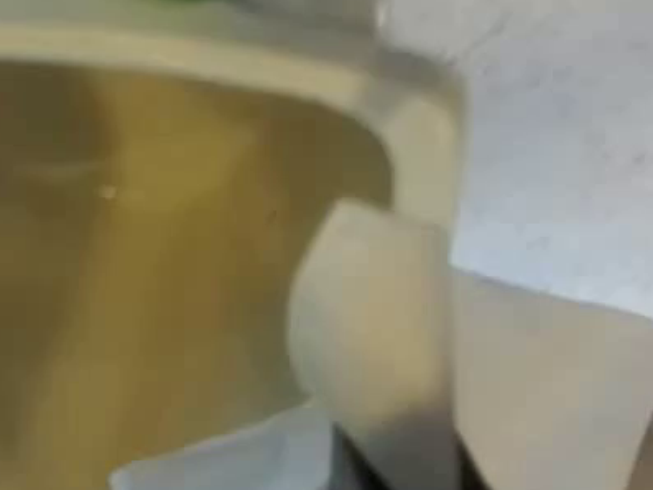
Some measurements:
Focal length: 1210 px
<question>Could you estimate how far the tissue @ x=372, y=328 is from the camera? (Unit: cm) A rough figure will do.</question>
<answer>16 cm</answer>
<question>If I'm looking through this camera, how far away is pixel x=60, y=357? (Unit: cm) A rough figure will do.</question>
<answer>47 cm</answer>
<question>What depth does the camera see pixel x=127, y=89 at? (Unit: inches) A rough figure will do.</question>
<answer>19 in</answer>
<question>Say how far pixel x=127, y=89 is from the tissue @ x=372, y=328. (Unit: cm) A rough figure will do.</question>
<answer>35 cm</answer>
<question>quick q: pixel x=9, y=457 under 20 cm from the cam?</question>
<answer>No</answer>
